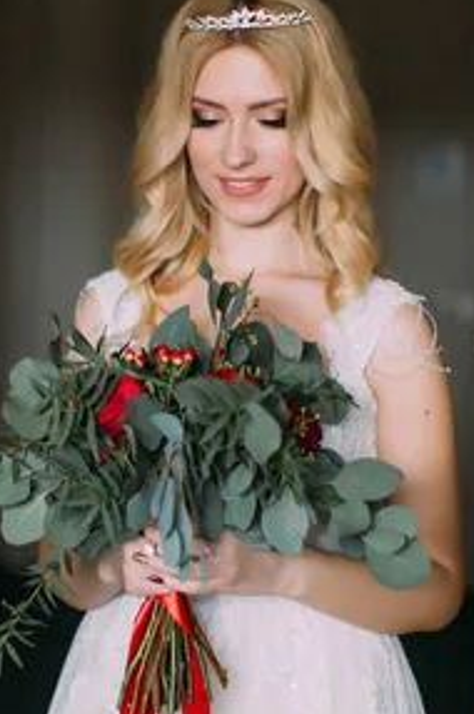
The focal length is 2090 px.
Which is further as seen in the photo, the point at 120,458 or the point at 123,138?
the point at 123,138

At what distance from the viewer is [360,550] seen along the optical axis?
2.43 meters

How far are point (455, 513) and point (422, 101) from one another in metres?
4.74

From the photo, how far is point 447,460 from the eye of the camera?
8.38 feet

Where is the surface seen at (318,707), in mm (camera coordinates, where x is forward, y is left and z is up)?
(2526, -97, -422)

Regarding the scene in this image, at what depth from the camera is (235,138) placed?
2522mm

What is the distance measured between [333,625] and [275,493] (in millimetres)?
304

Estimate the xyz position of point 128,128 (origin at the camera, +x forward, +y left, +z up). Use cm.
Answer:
(737, 38, 81)

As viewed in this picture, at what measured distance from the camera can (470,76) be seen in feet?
23.3

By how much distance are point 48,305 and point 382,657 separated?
16.3 ft

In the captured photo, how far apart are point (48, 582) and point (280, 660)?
1.06ft

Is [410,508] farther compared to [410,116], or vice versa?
[410,116]

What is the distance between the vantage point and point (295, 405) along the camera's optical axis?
236 centimetres

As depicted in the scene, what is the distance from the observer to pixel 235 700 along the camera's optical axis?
2538 millimetres

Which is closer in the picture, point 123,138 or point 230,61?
point 230,61

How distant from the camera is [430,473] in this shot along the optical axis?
2.53 meters

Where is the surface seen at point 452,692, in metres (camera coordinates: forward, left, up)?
(5.89, -0.60, -0.94)

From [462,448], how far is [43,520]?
196 inches

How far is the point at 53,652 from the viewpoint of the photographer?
624cm

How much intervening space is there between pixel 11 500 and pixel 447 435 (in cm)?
56

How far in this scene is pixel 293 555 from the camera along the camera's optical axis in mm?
2385
